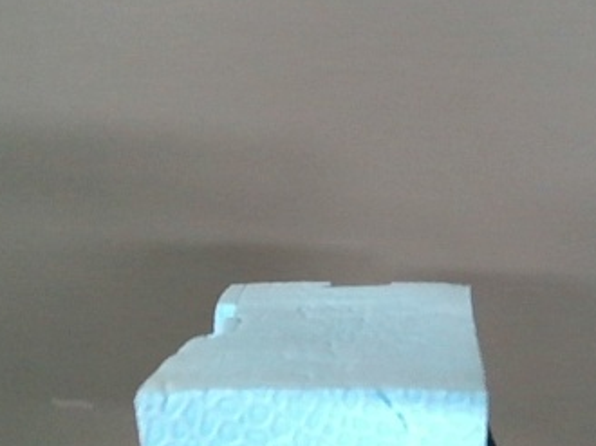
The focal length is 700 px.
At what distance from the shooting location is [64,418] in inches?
11.91

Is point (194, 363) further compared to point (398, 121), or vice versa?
point (398, 121)

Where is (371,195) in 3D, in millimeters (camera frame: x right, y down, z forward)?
(28, -10, 259)

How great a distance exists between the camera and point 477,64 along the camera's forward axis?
0.788ft

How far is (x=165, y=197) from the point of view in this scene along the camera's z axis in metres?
0.271

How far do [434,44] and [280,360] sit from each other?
14.5 centimetres

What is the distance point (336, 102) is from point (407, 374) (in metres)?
0.143

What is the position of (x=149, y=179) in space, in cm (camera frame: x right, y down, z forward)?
(-5.5, -1.6, 26.9)

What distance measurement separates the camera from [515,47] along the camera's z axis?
0.237m

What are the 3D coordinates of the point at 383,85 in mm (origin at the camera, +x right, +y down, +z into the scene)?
(31, -49, 247)

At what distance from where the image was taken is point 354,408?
0.400 ft

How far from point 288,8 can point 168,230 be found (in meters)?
0.095

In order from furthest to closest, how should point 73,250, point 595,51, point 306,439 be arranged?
point 73,250, point 595,51, point 306,439

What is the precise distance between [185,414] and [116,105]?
0.541 feet

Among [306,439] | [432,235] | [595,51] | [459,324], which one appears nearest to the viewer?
[306,439]

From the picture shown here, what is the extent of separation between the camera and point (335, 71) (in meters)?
0.248

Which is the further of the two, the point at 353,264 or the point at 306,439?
the point at 353,264

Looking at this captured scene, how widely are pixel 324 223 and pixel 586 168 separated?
0.098 meters

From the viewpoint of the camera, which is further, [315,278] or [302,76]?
[315,278]

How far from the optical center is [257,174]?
0.862ft

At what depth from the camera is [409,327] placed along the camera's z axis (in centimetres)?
15.5

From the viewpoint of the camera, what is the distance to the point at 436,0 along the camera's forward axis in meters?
0.237

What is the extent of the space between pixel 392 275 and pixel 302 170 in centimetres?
5.3
